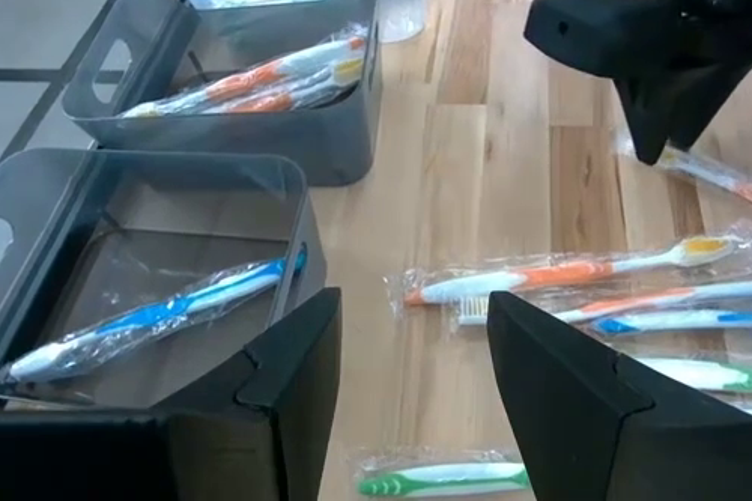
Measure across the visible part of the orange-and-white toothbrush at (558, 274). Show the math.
Physical size ≈ 19.3 cm
Endpoints: (404, 300), (737, 244)
Apparent size = √((737 − 404)² + (300 − 244)²) = 338 px
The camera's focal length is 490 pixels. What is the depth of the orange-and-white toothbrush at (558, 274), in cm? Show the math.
Depth = focal length × physical size ÷ apparent size = 490 × 19.3 ÷ 338 = 28.0 cm
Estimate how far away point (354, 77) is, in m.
0.350
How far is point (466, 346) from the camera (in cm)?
27.2
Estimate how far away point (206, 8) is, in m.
0.384
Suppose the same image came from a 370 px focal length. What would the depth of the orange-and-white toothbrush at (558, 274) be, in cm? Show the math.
Depth = focal length × physical size ÷ apparent size = 370 × 19.3 ÷ 338 = 21.1 cm
